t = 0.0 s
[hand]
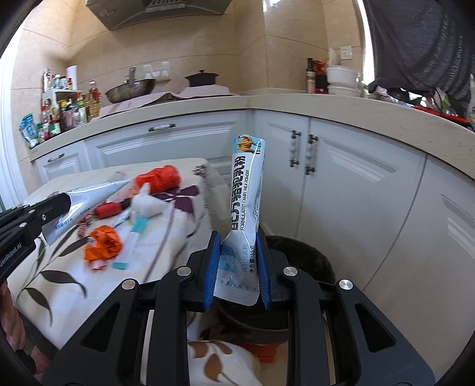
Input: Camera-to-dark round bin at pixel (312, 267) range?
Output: roughly 15.6 inches
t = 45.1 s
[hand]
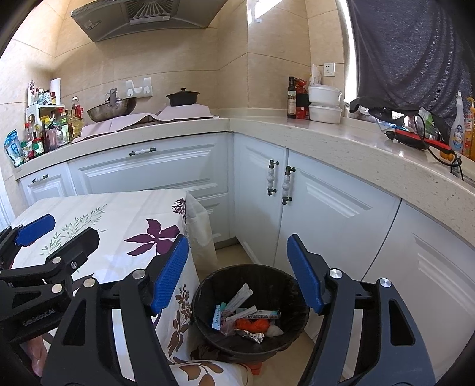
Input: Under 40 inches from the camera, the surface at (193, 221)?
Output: yes
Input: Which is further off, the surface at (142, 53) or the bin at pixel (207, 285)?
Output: the surface at (142, 53)
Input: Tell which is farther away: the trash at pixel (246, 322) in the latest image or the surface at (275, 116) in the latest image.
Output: the surface at (275, 116) in the latest image
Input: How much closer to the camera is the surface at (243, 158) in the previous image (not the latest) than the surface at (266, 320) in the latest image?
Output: 9.9 inches
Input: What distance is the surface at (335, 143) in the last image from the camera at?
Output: roughly 12.1 inches
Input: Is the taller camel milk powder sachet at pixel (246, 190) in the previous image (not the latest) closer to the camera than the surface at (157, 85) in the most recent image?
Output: yes
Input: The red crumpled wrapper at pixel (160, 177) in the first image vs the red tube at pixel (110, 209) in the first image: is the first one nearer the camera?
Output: no
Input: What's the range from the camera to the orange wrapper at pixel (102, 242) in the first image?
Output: roughly 6.5 inches
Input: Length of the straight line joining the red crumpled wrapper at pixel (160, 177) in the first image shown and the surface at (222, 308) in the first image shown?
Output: roughly 10.4 inches
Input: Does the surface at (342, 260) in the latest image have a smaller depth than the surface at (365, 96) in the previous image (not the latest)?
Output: yes
